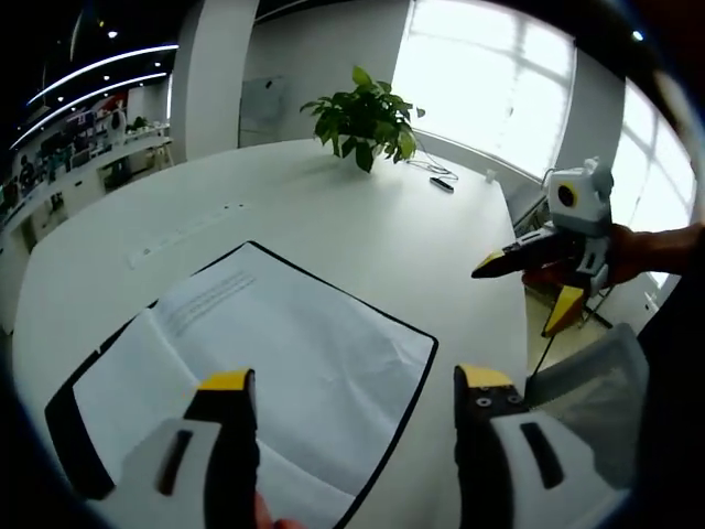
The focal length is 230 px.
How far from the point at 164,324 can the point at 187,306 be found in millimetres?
38

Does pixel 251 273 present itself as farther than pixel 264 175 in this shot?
No

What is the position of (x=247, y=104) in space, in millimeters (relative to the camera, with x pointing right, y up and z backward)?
(-1544, 2293, -2473)

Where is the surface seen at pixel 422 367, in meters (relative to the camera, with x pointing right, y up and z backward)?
(0.069, -0.106, -0.215)

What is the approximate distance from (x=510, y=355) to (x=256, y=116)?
3563mm

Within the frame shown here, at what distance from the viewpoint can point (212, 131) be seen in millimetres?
1965

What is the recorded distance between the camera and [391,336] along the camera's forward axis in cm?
24.2

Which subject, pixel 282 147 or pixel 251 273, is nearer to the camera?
pixel 251 273

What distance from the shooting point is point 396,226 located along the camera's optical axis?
18.92 inches

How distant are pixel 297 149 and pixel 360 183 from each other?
516 mm

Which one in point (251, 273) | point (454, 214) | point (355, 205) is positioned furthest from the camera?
point (454, 214)

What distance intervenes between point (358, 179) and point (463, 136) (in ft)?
5.914

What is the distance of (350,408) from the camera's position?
0.176 metres

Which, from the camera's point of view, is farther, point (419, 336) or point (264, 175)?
point (264, 175)

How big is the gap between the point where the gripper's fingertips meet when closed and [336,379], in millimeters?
96

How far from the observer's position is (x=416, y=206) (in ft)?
1.968

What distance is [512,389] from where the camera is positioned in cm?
6.9

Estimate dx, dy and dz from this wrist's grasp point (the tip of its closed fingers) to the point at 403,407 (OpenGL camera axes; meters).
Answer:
(0.041, -0.073, -0.065)

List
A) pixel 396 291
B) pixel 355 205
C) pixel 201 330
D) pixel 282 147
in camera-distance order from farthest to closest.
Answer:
pixel 282 147, pixel 355 205, pixel 396 291, pixel 201 330

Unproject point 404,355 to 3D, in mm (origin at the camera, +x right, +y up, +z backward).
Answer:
(52, -95, -224)

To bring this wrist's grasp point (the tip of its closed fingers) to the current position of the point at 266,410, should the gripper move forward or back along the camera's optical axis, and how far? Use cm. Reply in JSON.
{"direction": "forward", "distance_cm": 4.4}

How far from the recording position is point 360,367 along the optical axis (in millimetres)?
209

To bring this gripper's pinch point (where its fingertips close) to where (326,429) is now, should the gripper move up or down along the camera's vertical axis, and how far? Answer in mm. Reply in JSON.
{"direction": "down", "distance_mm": 79}

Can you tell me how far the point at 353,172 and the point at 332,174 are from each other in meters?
0.095

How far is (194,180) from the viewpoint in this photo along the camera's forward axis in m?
0.548

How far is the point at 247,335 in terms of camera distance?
215mm

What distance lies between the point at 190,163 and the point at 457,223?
3.229 ft
